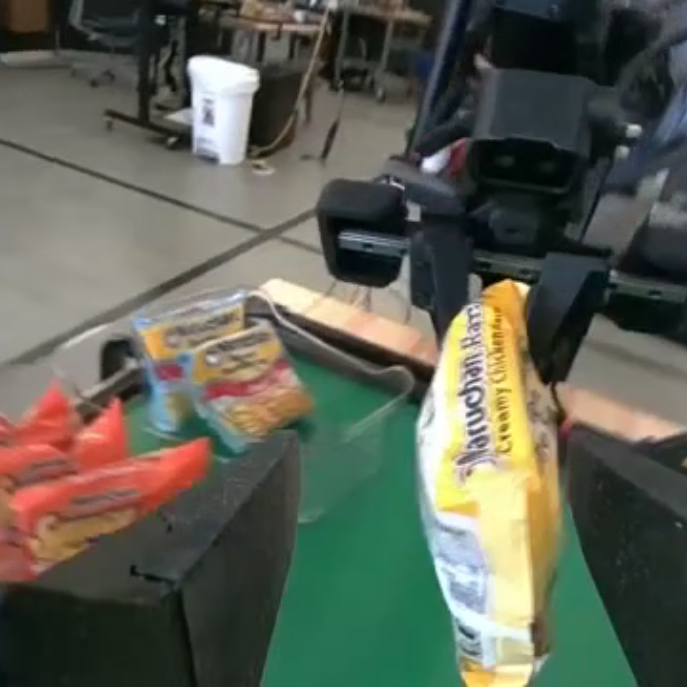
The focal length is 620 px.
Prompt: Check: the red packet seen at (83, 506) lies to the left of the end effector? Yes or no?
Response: yes

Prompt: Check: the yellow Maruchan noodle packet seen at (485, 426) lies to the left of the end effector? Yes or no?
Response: no

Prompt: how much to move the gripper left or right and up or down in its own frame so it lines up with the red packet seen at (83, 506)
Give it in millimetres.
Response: 210 millimetres to the left / 184 millimetres down

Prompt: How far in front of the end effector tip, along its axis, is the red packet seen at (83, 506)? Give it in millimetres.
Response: 254 millimetres

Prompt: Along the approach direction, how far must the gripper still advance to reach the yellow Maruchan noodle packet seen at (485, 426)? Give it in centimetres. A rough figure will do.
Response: 4 centimetres

